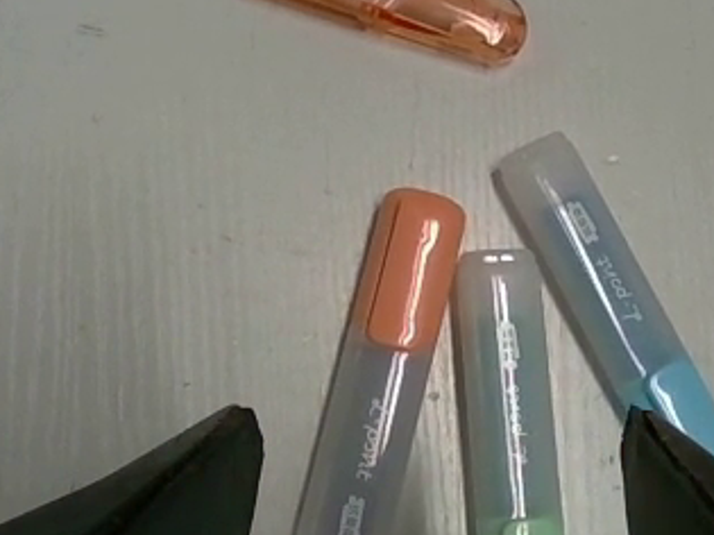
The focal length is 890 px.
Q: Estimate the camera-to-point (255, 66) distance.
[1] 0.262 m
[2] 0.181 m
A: [1]
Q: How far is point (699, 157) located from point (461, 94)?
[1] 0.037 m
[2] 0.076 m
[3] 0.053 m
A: [2]
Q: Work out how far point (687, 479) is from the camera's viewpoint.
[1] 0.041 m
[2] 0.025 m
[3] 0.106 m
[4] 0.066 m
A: [3]
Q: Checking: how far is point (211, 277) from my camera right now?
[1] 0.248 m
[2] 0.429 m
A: [1]
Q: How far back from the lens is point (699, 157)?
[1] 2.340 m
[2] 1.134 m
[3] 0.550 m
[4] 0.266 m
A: [4]
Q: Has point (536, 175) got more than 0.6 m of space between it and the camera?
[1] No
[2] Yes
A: [1]
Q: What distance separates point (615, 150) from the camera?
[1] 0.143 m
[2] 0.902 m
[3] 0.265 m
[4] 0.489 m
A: [3]
